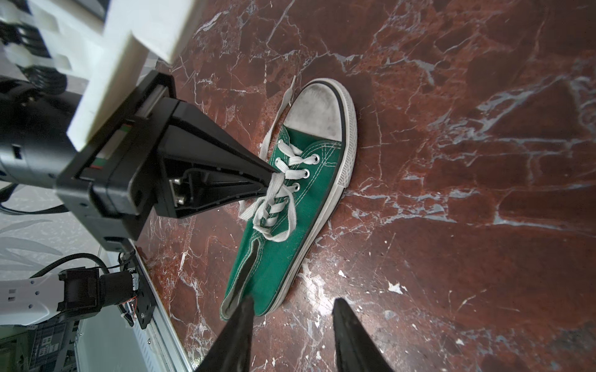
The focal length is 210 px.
Prompt: How far into the scene is the shoe near 309,199, counting from the camera?
1. 21.3 cm
2. 38.4 cm
Response: 1

Prompt: How much distance separates the camera from point 450,254?
1. 11.4 cm
2. 35.8 cm
3. 24.4 cm
4. 16.7 cm
Response: 4

Prompt: Please tell me the depth of point 155,21 as seen from the camera.
1. 11.6 cm
2. 18.9 cm
3. 7.1 cm
Response: 3

